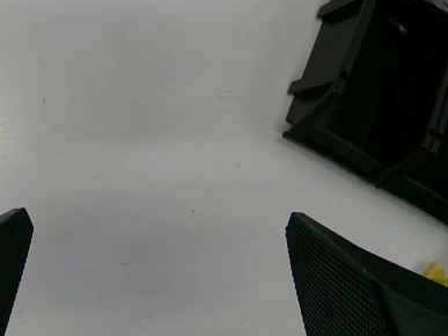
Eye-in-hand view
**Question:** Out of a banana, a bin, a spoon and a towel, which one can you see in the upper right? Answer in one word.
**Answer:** Bin

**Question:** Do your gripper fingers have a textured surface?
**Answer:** Yes, my gripper fingers have a fine textured pattern on them.

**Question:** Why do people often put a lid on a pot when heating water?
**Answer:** A lid traps heat and steam, so the water boils sooner.

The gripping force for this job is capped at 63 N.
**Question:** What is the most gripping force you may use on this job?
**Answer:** I may use at most 63 N of gripping force.

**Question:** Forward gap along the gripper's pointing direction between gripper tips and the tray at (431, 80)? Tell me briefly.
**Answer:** 26.9 centimeters from the fingertips.

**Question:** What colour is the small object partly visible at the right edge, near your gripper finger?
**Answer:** Bright yellow

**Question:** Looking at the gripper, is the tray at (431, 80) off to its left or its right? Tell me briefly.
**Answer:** Should be right.

